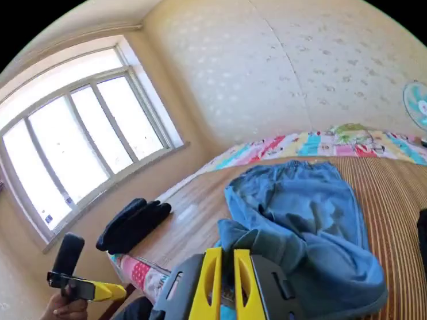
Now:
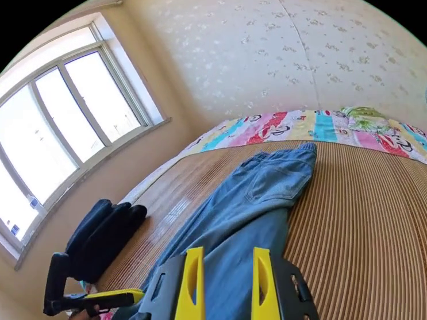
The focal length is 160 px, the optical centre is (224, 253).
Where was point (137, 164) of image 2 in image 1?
[160, 180]
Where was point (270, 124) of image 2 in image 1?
[269, 147]
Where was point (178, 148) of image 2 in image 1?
[195, 169]
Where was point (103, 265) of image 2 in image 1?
[135, 242]
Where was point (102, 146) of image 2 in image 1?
[131, 162]
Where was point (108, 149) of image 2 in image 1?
[136, 165]
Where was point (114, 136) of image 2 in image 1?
[141, 155]
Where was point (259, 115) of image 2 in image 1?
[262, 139]
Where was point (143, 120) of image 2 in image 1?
[165, 142]
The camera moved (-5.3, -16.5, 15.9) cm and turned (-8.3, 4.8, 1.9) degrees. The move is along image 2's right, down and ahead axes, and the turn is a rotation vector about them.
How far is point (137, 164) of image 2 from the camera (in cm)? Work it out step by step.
In image 1: (160, 180)
Lens distortion: too large to triangulate
Estimated depth ≈ 115.4 cm
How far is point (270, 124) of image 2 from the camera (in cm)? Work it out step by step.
In image 1: (269, 147)
Lens distortion: too large to triangulate
Estimated depth ≈ 76.6 cm
